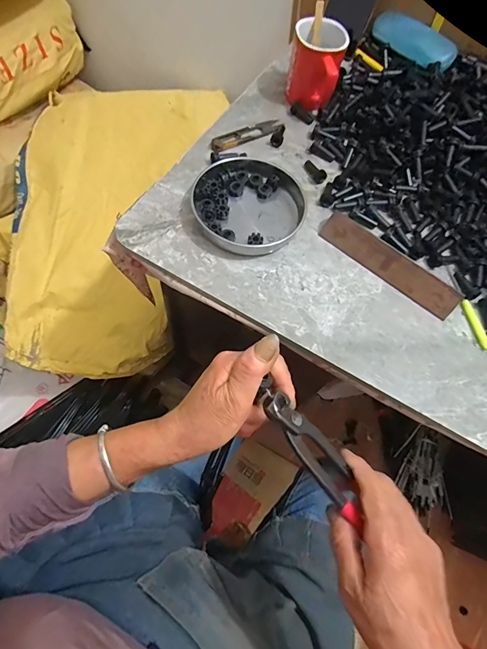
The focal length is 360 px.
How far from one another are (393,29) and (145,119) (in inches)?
22.96

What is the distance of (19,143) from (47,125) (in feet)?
0.394

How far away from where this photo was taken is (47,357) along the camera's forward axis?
2.837ft

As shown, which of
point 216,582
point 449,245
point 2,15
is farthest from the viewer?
point 2,15

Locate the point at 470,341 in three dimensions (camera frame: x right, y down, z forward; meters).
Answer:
(0.269, 0.020, 0.429)

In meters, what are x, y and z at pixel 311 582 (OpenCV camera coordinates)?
(0.085, 0.320, 0.448)

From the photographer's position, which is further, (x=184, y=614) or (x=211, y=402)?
(x=184, y=614)

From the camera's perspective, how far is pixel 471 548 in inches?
35.28

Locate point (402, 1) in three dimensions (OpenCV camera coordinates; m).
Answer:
(0.273, -0.555, 0.621)

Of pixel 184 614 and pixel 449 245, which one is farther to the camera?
pixel 449 245

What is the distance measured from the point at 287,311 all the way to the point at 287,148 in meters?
0.270

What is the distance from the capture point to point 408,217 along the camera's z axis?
0.490 metres

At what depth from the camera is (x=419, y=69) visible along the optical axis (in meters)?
0.580

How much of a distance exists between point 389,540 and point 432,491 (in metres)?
0.968

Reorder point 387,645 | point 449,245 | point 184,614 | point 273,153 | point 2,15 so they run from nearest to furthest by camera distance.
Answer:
1. point 387,645
2. point 184,614
3. point 449,245
4. point 273,153
5. point 2,15

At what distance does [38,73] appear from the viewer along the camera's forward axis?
925 millimetres

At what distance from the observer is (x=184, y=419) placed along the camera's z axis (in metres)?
0.283

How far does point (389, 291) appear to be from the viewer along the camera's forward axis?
443mm

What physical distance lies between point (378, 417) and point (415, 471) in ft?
0.596

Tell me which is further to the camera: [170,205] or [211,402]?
[170,205]

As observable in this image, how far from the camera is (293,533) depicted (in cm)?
51.4

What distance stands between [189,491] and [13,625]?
291 mm

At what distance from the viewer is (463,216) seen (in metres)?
0.498
